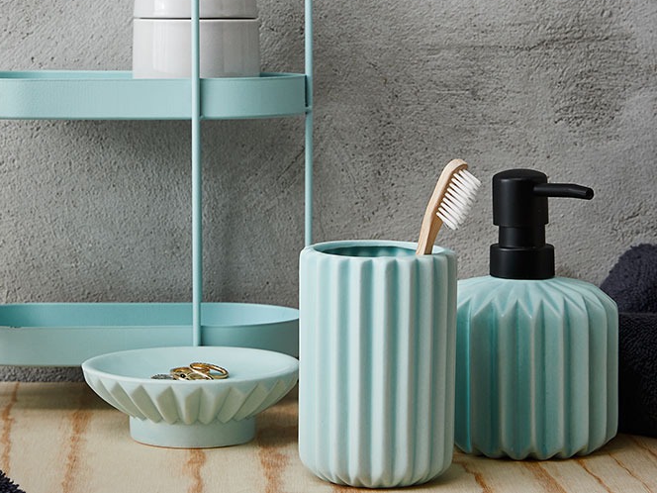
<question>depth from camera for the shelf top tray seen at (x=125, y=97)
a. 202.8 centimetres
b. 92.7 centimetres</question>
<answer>b</answer>
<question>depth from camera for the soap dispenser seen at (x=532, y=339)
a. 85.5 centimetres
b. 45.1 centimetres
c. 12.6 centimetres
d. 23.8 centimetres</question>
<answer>a</answer>
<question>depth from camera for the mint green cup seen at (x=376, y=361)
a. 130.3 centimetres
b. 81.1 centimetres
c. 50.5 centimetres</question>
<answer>b</answer>
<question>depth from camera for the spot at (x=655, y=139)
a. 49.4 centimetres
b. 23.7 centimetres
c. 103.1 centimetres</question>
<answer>c</answer>
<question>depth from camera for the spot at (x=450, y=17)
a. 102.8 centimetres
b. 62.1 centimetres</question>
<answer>a</answer>
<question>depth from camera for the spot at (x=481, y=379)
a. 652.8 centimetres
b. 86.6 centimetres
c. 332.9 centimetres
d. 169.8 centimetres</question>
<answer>b</answer>
